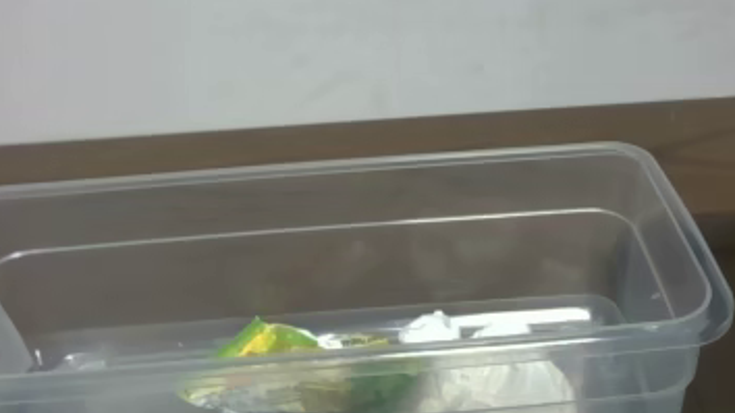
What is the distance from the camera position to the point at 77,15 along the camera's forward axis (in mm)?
610

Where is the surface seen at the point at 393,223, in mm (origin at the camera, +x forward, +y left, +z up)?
(339, -14, -8)

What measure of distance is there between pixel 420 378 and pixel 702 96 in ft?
1.62

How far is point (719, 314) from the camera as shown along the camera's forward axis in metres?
0.20

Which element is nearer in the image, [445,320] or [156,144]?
[445,320]

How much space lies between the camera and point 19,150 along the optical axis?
0.66 metres

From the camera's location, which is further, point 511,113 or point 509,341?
point 511,113

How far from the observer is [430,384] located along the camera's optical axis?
0.707ft

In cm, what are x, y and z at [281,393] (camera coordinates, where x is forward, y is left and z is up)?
(22.5, 2.7, -6.0)

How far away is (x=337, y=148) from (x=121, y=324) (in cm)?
25.1

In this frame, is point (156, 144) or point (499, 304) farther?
point (156, 144)

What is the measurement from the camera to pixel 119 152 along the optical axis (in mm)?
637

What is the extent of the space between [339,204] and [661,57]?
38.2 centimetres

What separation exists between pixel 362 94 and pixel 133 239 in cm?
30.7

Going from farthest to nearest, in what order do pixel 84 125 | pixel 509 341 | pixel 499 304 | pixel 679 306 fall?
pixel 84 125 > pixel 499 304 > pixel 679 306 > pixel 509 341

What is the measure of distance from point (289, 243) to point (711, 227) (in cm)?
26.1

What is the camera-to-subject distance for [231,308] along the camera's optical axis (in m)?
0.38

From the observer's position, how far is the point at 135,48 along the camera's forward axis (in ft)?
2.03

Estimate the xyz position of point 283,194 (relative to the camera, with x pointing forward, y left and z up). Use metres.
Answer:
(0.338, 0.039, 0.006)

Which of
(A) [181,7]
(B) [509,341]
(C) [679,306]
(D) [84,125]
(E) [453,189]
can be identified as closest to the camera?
(B) [509,341]

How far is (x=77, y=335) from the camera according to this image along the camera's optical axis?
38.8 centimetres

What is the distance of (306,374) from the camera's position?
0.683 ft

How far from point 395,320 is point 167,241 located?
12.2 cm
